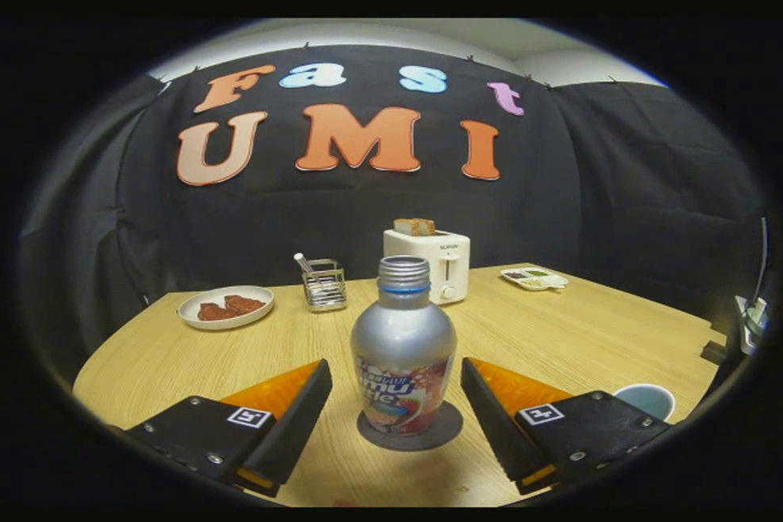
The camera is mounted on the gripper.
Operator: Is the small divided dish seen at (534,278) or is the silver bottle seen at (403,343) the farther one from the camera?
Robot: The small divided dish.
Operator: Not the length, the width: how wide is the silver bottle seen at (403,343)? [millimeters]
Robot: Around 64 millimeters.
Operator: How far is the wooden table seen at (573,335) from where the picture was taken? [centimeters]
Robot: Around 31.2 centimeters.
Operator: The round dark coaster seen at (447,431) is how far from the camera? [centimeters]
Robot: Around 17.6 centimeters.
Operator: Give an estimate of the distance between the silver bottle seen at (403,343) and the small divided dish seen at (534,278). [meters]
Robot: Around 0.556 meters.
